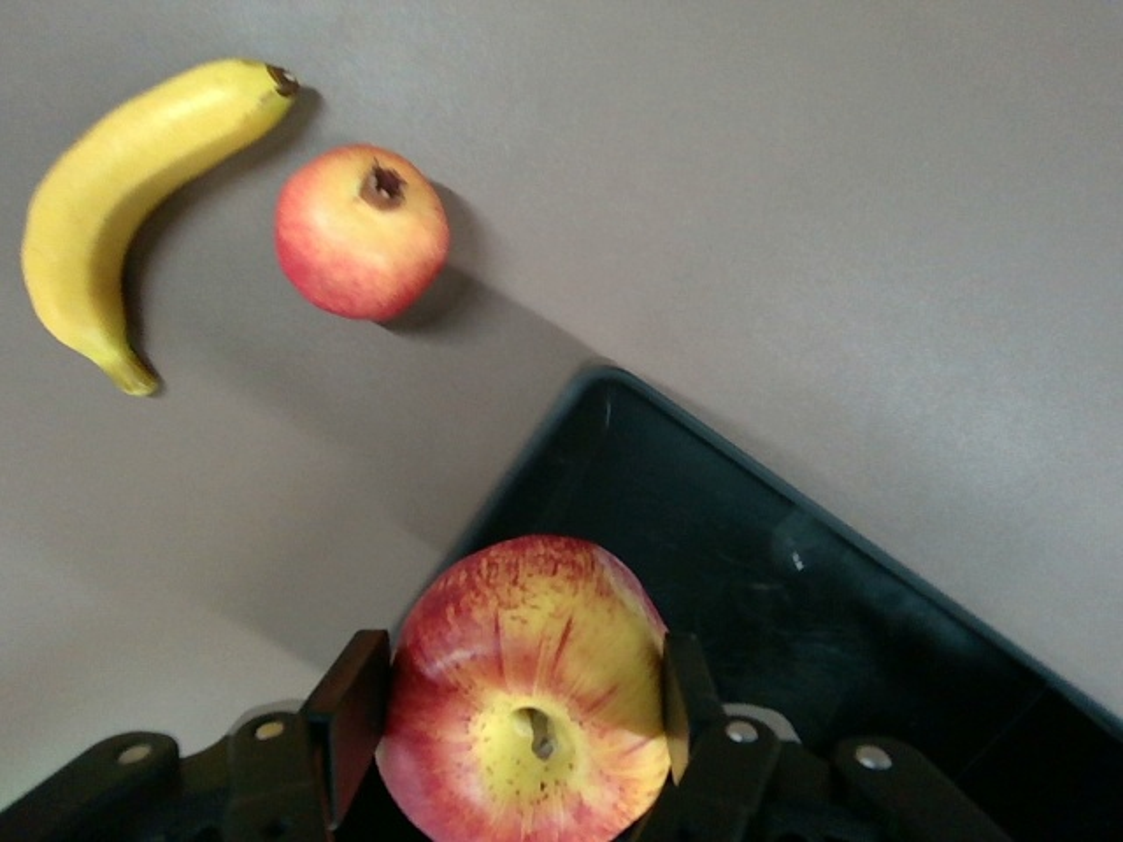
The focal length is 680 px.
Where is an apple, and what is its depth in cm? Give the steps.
Location: (523, 693)
Edges: (393, 688), (660, 688)
Size in pixels = 660 − 393 = 267 px
True size ≈ 5.7 cm
Depth = focal length × true size ÷ size in pixels = 680 × 5.7 ÷ 267 = 14.5 cm
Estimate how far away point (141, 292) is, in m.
0.371
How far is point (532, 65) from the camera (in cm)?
32.9
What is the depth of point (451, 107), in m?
0.336
